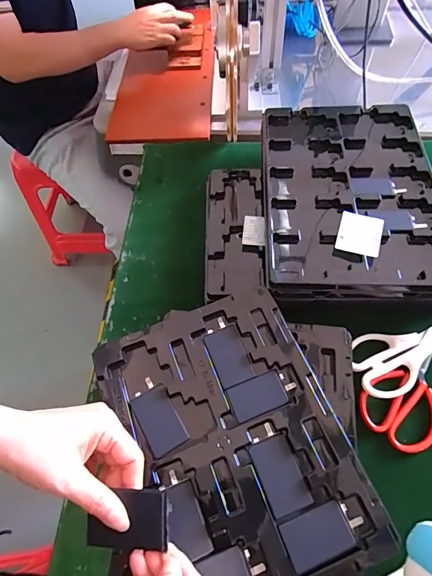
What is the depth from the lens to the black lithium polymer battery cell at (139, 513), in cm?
28.1
